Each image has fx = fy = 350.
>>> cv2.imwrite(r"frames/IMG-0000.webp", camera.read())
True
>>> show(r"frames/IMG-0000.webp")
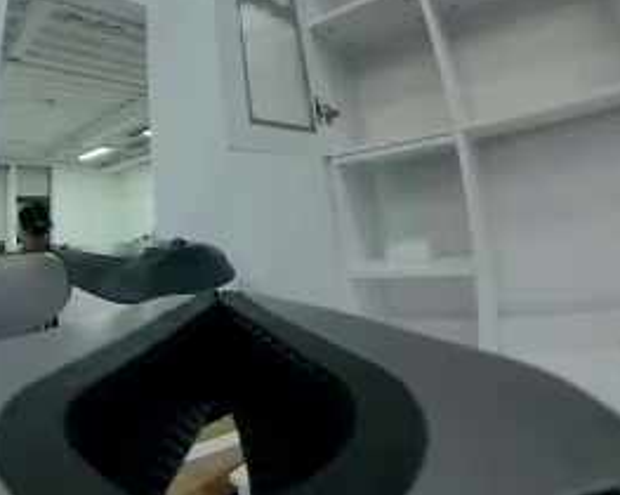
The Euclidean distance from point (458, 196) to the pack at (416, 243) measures 208 millimeters.
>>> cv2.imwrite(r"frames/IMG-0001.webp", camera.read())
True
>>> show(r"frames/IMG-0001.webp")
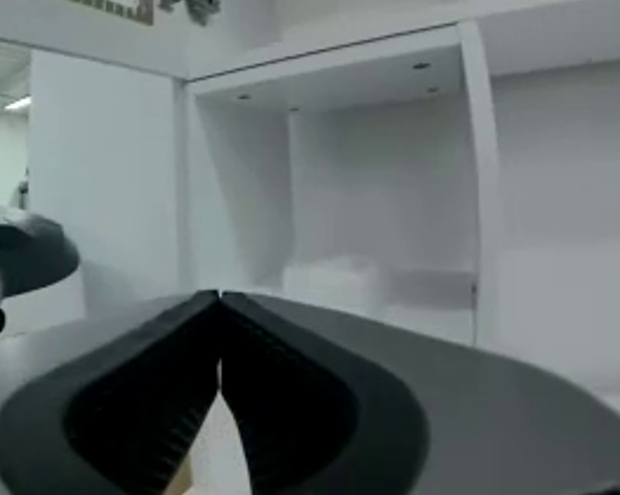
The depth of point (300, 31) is 502 millimeters.
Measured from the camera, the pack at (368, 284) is 372 millimeters away.
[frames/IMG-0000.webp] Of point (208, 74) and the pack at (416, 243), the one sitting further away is point (208, 74).
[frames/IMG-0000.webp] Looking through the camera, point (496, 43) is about 755 millimeters away.
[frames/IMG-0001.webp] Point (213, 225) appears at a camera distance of 383 millimeters.
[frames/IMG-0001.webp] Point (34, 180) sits 1026 millimeters from the camera.
